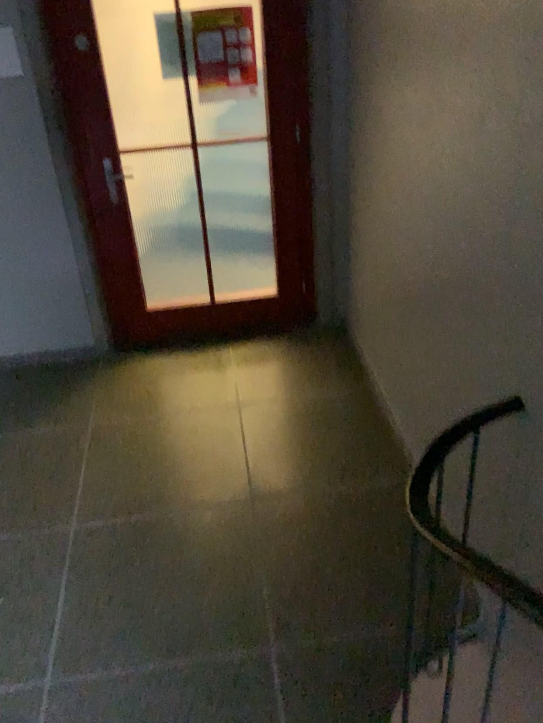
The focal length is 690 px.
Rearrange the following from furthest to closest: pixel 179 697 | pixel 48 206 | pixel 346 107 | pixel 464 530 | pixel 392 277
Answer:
1. pixel 48 206
2. pixel 346 107
3. pixel 392 277
4. pixel 179 697
5. pixel 464 530

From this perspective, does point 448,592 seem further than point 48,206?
No

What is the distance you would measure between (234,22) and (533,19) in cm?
204

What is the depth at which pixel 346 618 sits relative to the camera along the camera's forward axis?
237cm

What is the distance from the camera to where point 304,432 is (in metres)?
3.21

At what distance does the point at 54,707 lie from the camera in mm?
2159

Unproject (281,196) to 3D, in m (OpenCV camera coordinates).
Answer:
(0.05, -0.87, 3.62)

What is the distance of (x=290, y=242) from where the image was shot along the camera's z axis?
3780 millimetres

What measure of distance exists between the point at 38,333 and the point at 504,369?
2.73m

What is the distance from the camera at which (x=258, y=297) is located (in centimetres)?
394

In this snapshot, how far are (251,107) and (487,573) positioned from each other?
2577 millimetres

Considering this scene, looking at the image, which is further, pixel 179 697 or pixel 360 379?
pixel 360 379

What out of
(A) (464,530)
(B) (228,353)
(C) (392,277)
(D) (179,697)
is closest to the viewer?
(A) (464,530)

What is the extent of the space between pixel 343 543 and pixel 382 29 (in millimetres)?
1926

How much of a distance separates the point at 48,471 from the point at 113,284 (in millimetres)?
1140

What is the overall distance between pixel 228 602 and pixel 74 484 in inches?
37.5

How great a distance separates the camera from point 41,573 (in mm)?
2603

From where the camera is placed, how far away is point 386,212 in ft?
9.35

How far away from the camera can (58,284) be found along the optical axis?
3698 millimetres

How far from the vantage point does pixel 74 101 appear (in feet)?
10.7

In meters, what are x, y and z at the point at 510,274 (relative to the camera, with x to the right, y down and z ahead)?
(0.61, -0.22, 1.77)

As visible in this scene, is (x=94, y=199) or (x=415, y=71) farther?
(x=94, y=199)

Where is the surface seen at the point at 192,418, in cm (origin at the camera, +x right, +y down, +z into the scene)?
(-38, 28, 336)
